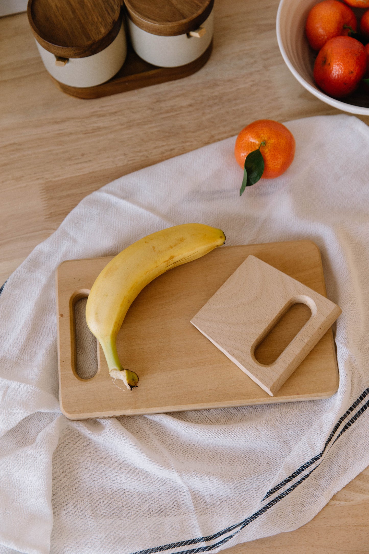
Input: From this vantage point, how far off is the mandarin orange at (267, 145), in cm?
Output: It's roughly 67.1 cm from the lens.
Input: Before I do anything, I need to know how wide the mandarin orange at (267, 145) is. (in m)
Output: Roughly 0.063 m.
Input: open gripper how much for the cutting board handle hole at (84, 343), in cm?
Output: 2.4 cm
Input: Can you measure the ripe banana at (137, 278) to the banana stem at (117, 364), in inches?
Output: About 3.5 in, straight-line.
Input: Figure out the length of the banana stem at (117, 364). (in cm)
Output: Probably 5.7 cm.
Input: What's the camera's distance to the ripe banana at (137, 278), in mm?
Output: It's 632 mm away.
